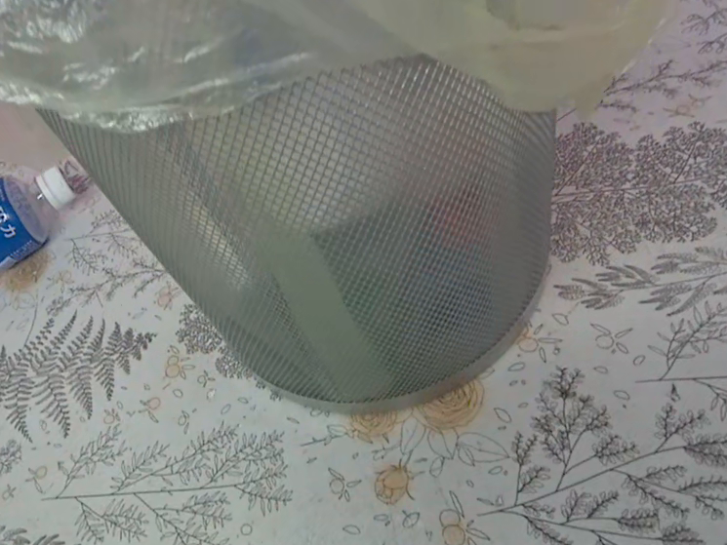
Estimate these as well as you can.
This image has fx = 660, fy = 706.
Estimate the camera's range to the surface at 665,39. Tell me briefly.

Looks like 49.9 cm.

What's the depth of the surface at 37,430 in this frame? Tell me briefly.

Its depth is about 42.5 cm.

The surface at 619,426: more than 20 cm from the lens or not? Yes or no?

Yes.

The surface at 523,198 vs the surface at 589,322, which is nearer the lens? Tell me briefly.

That's the surface at 523,198.

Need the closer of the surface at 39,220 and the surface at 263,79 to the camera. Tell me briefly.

The surface at 263,79 is nearer the lens.

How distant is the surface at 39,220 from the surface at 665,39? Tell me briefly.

roughly 49.5 cm

